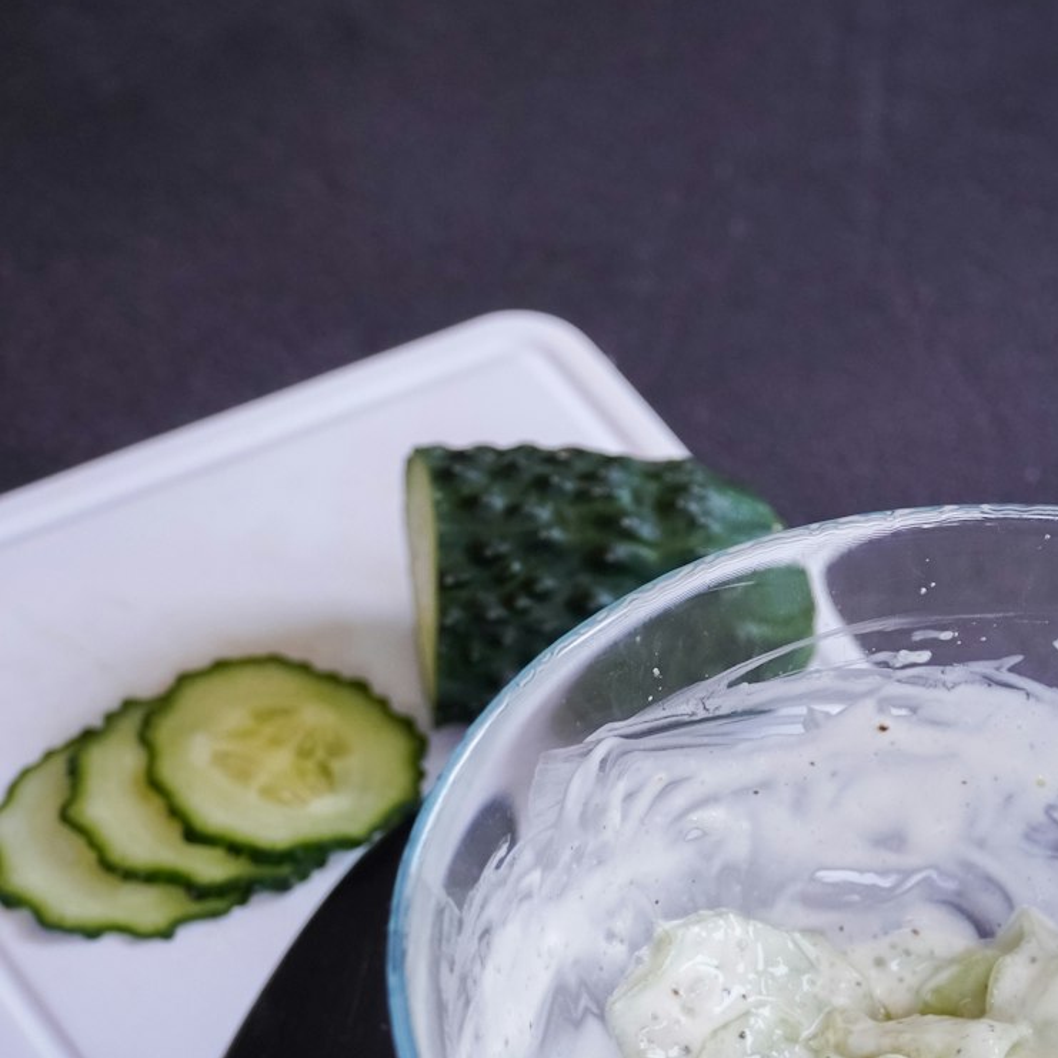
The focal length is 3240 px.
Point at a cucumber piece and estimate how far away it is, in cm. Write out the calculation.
Pixel: (544, 551)
Endpoints: (416, 603), (728, 483)
Apparent size = sqrt((728 - 416)^2 + (603 - 483)^2) = 334 px
True size: about 5.6 cm
Distance from the camera = focal length * true size / apparent size = 3240 * 5.6 / 334 = 54.3 cm
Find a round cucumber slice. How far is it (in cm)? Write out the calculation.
Pixel: (281, 757)
Endpoints: (142, 738), (420, 778)
Apparent size = sqrt((420 - 142)^2 + (778 - 738)^2) = 281 px
True size: about 4.7 cm
Distance from the camera = focal length * true size / apparent size = 3240 * 4.7 / 281 = 54.2 cm
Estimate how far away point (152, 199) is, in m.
0.688
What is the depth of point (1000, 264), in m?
0.684
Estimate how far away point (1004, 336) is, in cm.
66.6
